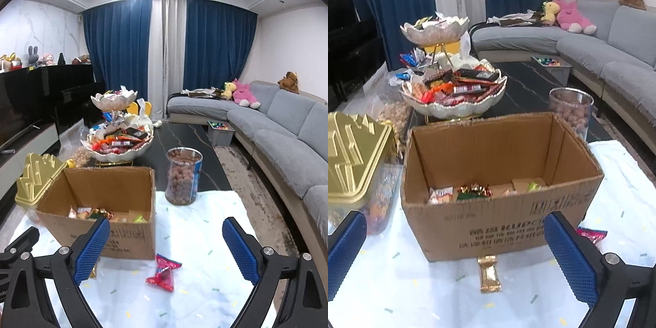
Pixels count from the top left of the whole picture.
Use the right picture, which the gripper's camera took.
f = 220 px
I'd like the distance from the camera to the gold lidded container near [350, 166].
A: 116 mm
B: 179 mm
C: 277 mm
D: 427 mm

C: 277 mm

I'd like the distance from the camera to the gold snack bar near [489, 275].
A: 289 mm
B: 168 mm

A: 289 mm

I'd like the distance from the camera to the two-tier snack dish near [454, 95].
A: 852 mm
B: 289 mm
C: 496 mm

C: 496 mm

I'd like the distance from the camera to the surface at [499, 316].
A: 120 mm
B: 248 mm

B: 248 mm

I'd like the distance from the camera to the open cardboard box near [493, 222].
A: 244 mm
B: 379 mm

A: 244 mm

